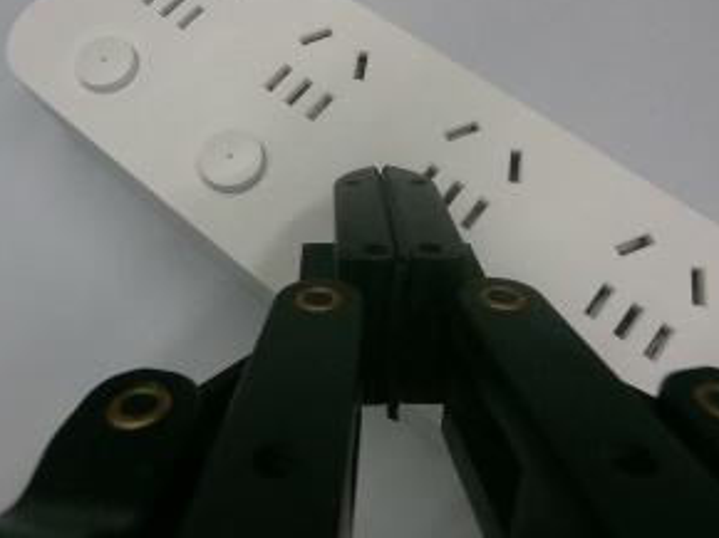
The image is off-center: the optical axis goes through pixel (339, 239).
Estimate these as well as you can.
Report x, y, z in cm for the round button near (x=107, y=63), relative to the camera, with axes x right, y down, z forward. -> [-5.5, -4.2, 12.7]
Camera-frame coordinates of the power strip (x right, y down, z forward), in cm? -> [-2.2, -3.5, 12.4]
